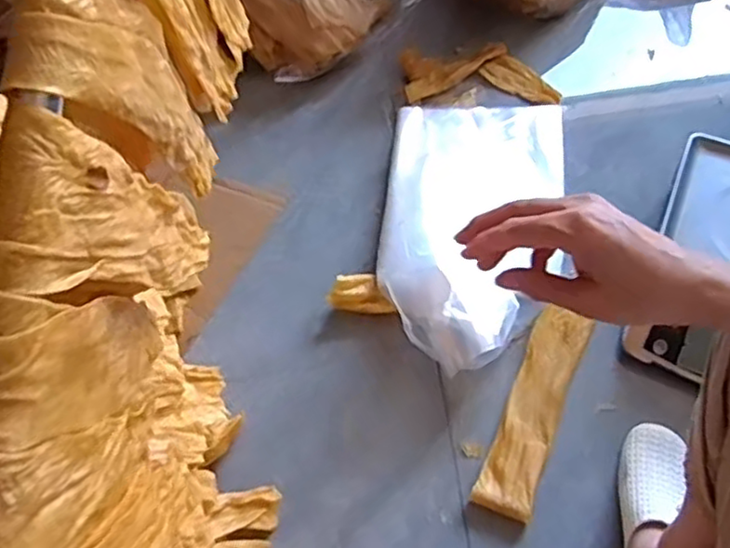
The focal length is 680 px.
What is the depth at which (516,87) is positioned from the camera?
1106 millimetres

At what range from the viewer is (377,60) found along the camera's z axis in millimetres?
1162

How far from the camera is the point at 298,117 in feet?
3.737

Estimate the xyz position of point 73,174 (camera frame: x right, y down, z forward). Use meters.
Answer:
(-0.123, -0.045, 0.321)

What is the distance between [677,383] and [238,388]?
0.562 metres

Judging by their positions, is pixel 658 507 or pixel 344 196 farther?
pixel 344 196

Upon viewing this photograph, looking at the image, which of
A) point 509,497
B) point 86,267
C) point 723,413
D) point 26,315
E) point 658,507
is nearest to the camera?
point 26,315

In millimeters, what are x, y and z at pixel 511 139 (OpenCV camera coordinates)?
(225, -207, 1005)

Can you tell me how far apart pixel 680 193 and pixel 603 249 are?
56.9cm

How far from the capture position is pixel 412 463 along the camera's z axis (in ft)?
2.786

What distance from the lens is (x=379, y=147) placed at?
3.661ft

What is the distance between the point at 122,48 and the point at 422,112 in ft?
2.556

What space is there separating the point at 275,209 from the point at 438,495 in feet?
1.591

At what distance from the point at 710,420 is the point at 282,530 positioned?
0.516 m

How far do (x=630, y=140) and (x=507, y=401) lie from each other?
50.0cm

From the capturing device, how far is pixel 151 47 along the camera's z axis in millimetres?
380

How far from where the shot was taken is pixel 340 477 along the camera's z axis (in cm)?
85.4

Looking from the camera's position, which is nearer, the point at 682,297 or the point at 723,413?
the point at 682,297

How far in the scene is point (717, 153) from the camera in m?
0.861

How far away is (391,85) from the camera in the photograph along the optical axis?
3.753 feet

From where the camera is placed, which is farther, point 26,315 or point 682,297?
point 682,297

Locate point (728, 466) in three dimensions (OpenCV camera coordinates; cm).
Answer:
(28.0, 14.9, 49.3)

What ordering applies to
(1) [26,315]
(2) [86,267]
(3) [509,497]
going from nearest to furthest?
(1) [26,315] < (2) [86,267] < (3) [509,497]
